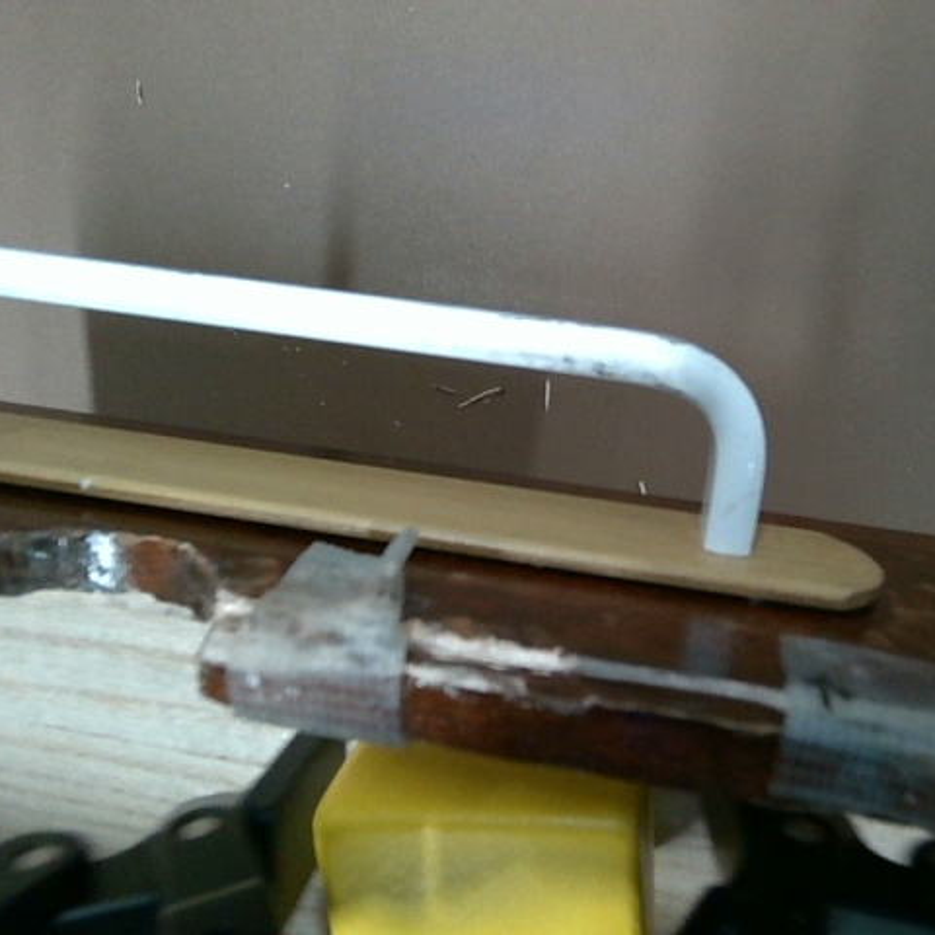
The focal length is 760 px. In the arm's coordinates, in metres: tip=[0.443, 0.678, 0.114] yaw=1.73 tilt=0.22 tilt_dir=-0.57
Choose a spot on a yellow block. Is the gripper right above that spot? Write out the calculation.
Yellow block: pixel (489, 858)
Where the gripper would land: (596, 543)
Gap right in the picture ≈ 0.005 m, ignoring height (the point only appears left of the landing spot because of the viewpoint)
Gap up in the picture ≈ 0.015 m, ignoring height (the point only appears below the landing spot because of the viewpoint)
Picture right, in the arm's axes = (cos(yaw), sin(yaw)) = (cos(1.73), sin(1.73)) = (-0.159, 0.987)
Picture up, in the arm's axes = (-sin(yaw), cos(yaw)) = (-0.987, -0.159)
Move = gap right × picture right + gap up × picture up = 0.005 × (-0.159, 0.987) + 0.015 × (-0.987, -0.159) = (-0.016, 0.003) m
Target = tip + move = (0.443, 0.678) + (-0.016, 0.003) = (0.427, 0.681) m
Length of the move = √((-0.016)² + 0.003²) = 0.016 m
Lined up (within 0.02 m)? 0.016 < 0.02, so yes
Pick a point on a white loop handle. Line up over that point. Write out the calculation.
White loop handle: pixel (443, 343)
Where the gripper would land: (596, 543)
Gap right in the picture ≈ -0.004 m
Gap up in the picture ≈ 0.090 m
Picture right, in the arm's axes = (cos(yaw), sin(yaw)) = (cos(1.73), sin(1.73)) = (-0.159, 0.987)
Picture up, in the arm's axes = (-sin(yaw), cos(yaw)) = (-0.987, -0.159)
Move = gap right × picture right + gap up × picture up = -0.004 × (-0.159, 0.987) + 0.090 × (-0.987, -0.159) = (-0.088, -0.018) m
Target = tip + move = (0.443, 0.678) + (-0.088, -0.018) = (0.355, 0.660) m
Length of the move = √((-0.088)² + (-0.018)²) = 0.090 m
Lined up to begin with (within 0.02 m)? 0.090 ≥ 0.02, so no
